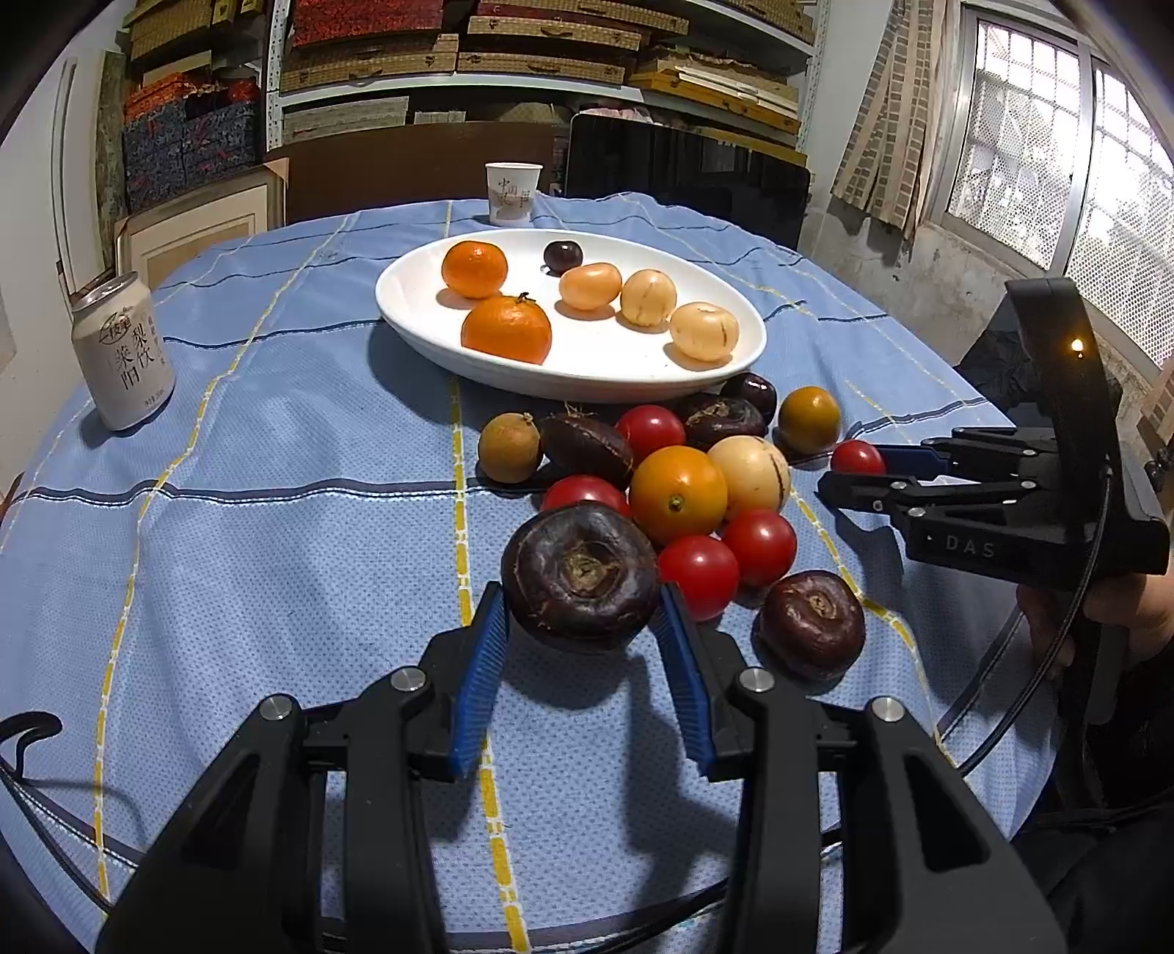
1. width of the dark fruit @ <580, 581>?
(A) 2.4 centimetres (B) 4.0 centimetres
B
2. What distance is the paper cup from the camera at?
(A) 46.3 centimetres (B) 70.5 centimetres
A
3. Can you tell how far the dark fruit @ <580, 581> is from the camera?
(A) 11.2 centimetres (B) 5.4 centimetres (C) 49.2 centimetres (D) 23.5 centimetres
A
4. What's the length of the vector from the paper cup @ <511, 183> to the white plate @ <601, 359>?
(A) 62.8 centimetres (B) 37.3 centimetres (C) 105.6 centimetres (D) 22.2 centimetres
B
